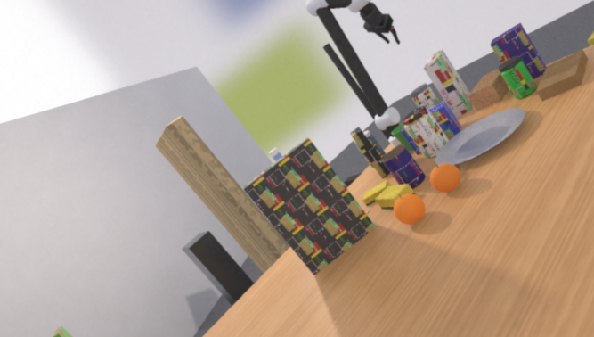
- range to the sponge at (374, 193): 118 cm.
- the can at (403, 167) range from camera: 106 cm.
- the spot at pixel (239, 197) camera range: 221 cm.
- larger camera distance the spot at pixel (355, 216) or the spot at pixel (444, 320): The spot at pixel (355, 216).
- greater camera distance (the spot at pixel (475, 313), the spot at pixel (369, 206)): The spot at pixel (369, 206).
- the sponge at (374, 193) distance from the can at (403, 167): 15 cm.
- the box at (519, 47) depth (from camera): 116 cm.
